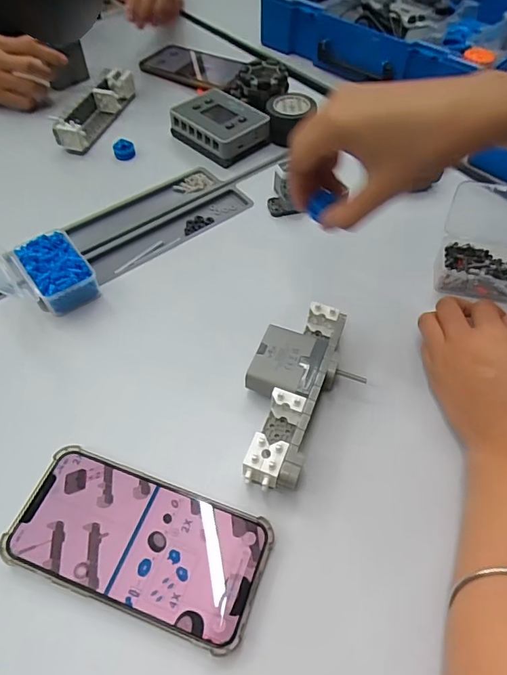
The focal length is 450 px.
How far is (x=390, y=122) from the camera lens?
0.276 metres

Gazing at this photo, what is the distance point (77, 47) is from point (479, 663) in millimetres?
766

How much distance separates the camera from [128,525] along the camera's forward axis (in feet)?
0.978

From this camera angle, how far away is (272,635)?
271 millimetres

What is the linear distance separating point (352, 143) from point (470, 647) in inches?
11.87

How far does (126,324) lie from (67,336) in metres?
0.051

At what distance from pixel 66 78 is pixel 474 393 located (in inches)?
26.06

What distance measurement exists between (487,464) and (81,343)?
1.091ft

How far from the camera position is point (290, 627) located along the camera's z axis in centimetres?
27.4

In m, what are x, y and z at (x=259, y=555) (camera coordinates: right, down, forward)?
(0.004, 0.141, 0.289)

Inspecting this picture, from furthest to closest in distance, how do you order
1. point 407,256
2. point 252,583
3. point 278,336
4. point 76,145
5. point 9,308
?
point 76,145 → point 407,256 → point 9,308 → point 278,336 → point 252,583

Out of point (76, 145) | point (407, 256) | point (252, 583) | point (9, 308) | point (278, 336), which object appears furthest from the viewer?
point (76, 145)

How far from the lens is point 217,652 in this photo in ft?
0.847

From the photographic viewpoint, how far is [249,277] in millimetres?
460

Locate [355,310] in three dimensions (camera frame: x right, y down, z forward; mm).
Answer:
(94, -25, 419)

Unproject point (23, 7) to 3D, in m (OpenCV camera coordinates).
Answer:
(-0.432, -0.619, 0.878)

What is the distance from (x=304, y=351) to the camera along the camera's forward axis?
35.3 centimetres

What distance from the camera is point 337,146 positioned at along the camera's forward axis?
0.297m

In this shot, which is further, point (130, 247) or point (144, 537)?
point (130, 247)

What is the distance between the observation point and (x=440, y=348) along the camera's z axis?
1.178ft

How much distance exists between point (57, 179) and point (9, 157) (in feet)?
0.197

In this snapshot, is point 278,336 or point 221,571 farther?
point 278,336

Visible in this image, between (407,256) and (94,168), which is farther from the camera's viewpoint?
(94,168)
